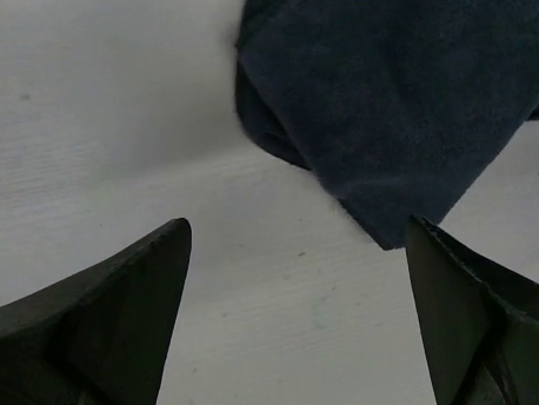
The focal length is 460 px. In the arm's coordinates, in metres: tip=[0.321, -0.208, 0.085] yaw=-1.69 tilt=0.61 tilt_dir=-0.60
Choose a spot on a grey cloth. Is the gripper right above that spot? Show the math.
Grey cloth: at (412, 28)
Going straight down, the gripper lands at: (255, 152)
Error right in the image: about 0.064 m
Error up in the image: about 0.058 m
Image right, in the arm's axes = (cos(yaw), sin(yaw)) = (cos(-1.69), sin(-1.69)) = (-0.119, -0.993)
Image up, in the arm's axes = (-sin(yaw), cos(yaw)) = (0.993, -0.119)
Move = error right * image right + error up * image up = 0.064 * (-0.119, -0.993) + 0.058 * (0.993, -0.119) = (0.050, -0.070) m
Goal = tip + move = (0.321, -0.208) + (0.050, -0.070) = (0.371, -0.278) m
Distance to move = sqrt(0.050^2 + (-0.070)^2) = 0.086 m
Lined up (within 0.02 m)? 0.086 >= 0.02, so no
